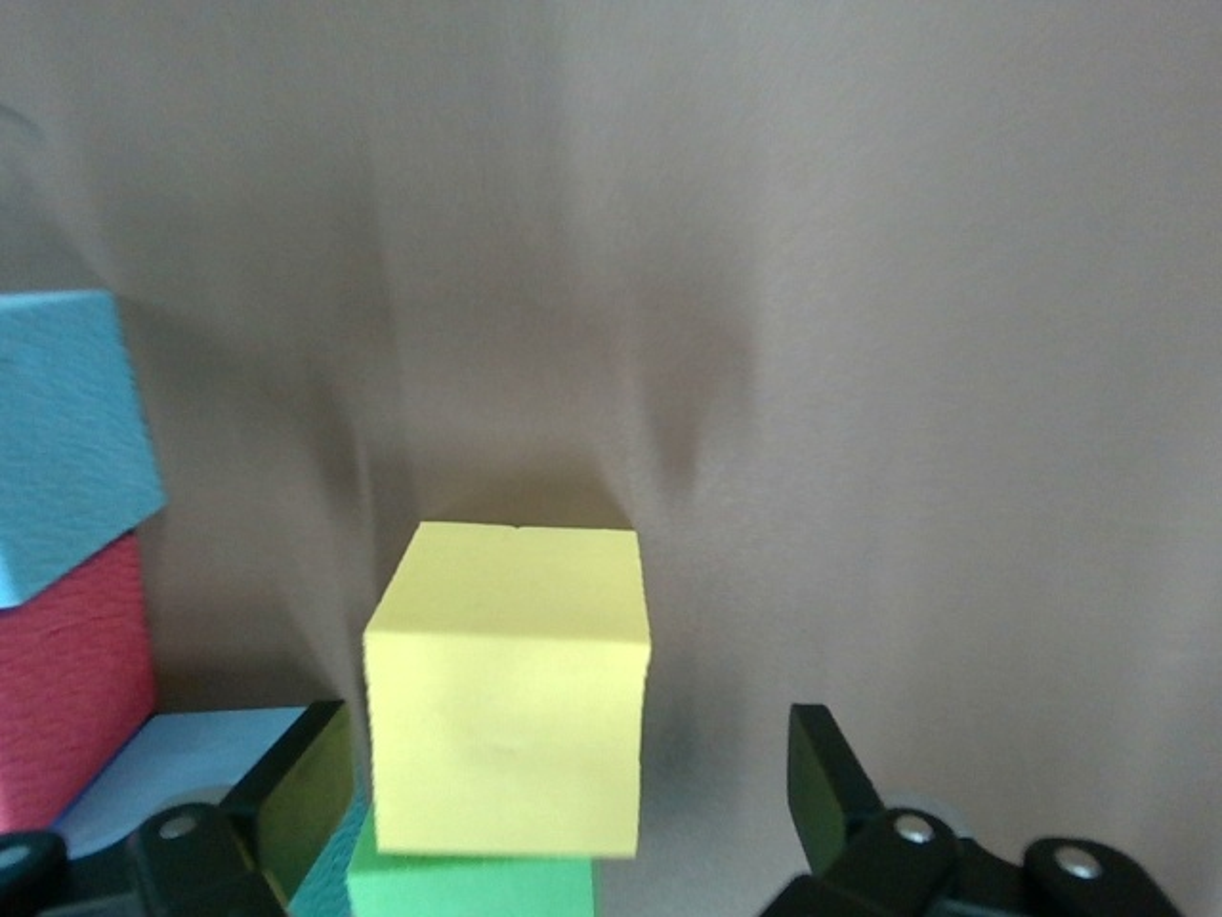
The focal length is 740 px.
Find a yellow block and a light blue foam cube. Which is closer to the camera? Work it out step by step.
Yellow block: pixel (506, 635), depth ≈ 14.3 cm
Light blue foam cube: pixel (79, 467), depth ≈ 17.3 cm
Compare the depths: 14.3 < 17.3
Closer: yellow block
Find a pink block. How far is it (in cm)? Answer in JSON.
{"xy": [73, 644], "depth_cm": 18.5}
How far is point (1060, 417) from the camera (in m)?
0.207
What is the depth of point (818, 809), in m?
0.128
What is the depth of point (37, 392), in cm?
16.2
